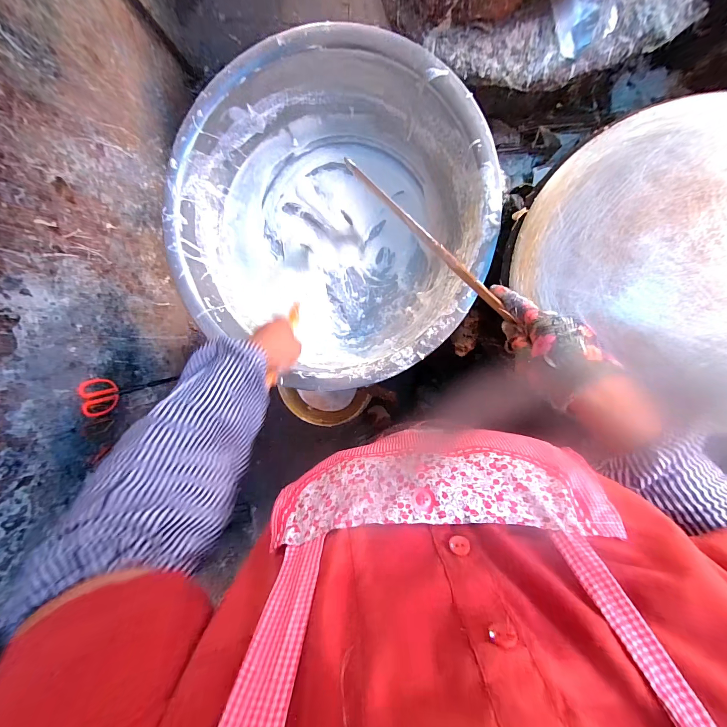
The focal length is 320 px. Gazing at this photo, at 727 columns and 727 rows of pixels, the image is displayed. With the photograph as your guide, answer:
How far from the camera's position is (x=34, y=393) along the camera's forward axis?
799 millimetres

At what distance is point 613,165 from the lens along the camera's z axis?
366 millimetres

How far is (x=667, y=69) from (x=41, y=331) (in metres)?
1.487

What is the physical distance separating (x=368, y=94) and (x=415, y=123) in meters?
0.091

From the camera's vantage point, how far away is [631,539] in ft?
0.637

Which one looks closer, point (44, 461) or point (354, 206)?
point (354, 206)

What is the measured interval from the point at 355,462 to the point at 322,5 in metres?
1.730

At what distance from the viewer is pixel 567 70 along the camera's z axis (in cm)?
45.5

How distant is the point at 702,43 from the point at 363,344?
0.775m

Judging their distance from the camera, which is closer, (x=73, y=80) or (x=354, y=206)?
(x=354, y=206)

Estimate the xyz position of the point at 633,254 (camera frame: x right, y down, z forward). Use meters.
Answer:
(0.310, -0.125, 0.366)

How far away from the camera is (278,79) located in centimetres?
49.5

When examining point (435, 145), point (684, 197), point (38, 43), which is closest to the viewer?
point (684, 197)

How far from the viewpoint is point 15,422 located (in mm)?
771

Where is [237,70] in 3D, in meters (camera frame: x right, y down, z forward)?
(-0.186, -0.432, 0.470)

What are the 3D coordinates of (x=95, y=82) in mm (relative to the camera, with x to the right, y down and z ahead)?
(-726, -760, 862)

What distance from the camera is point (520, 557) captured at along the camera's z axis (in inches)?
7.40

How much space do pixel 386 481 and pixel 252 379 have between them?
0.674 ft

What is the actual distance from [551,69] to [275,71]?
0.405 metres

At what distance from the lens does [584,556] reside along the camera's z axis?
18.3 cm

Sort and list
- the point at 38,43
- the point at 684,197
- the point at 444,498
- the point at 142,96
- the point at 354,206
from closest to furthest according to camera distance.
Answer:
the point at 444,498
the point at 684,197
the point at 354,206
the point at 38,43
the point at 142,96

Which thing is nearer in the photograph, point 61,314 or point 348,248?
point 348,248

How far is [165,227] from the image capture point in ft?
1.669
